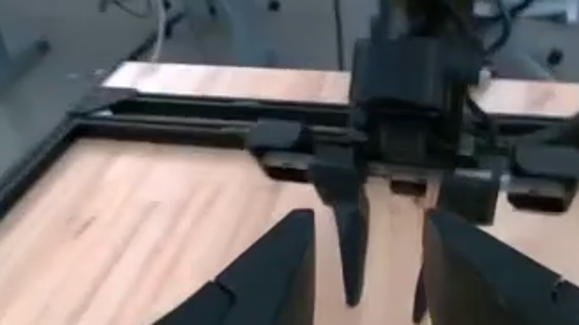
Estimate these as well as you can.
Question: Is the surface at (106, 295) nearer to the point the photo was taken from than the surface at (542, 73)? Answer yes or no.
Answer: yes

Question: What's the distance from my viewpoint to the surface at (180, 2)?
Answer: 319.8 cm

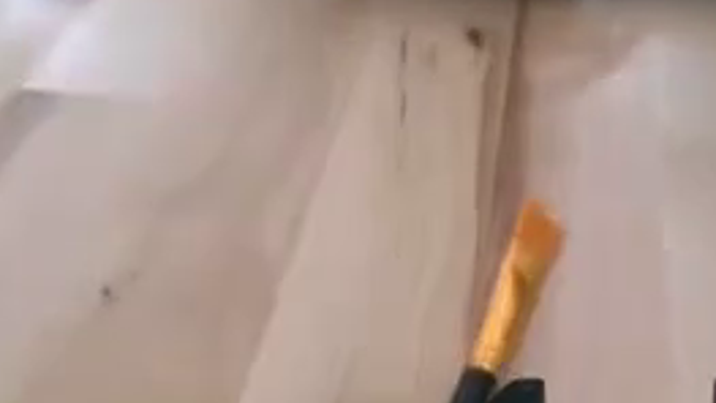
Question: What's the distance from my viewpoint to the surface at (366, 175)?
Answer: 23.9 cm

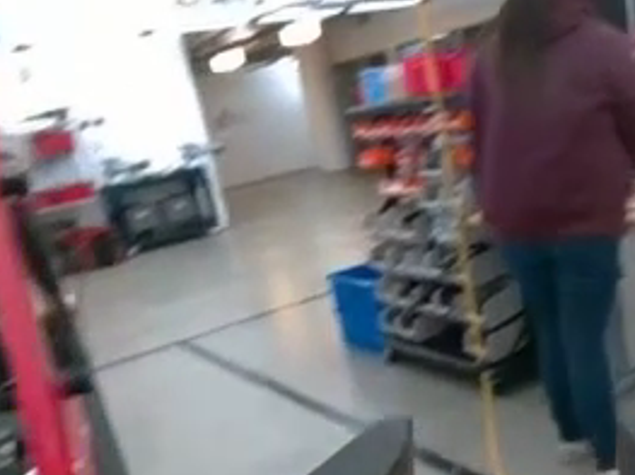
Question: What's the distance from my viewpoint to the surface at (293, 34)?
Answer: 557.0 cm

